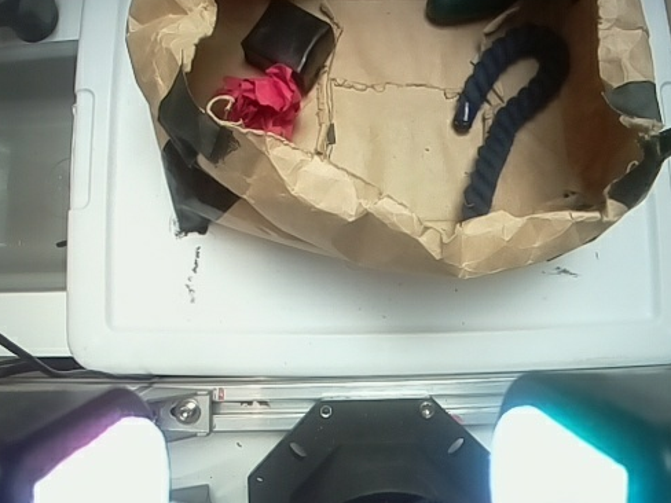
quick check: the brown paper bag at pixel (310, 187) or the red paper wad at pixel (263, 101) closer to cam? The brown paper bag
Say the depth of the surface at (475, 176). Report lengths in centimeters. Approx. 30.0 cm
Estimate the distance from the camera to the surface at (451, 250). Report lengths in centimeters. Approx. 20.2 cm
Which has more distance from the camera: the surface at (292, 85) or the surface at (321, 184)? The surface at (292, 85)
